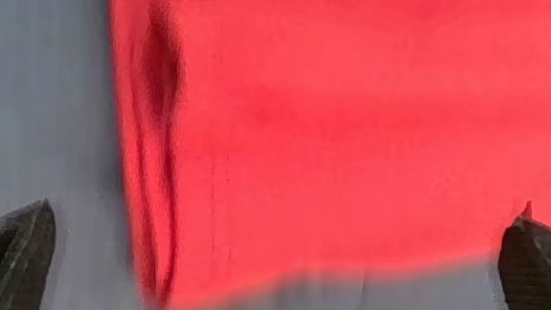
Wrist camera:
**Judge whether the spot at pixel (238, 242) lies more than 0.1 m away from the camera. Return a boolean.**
True

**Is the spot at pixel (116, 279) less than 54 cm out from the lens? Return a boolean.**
True

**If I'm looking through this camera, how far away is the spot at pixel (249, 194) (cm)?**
22.0 cm.

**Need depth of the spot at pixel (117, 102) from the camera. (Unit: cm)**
21.5 cm.

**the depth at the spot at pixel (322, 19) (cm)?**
23.5 cm.

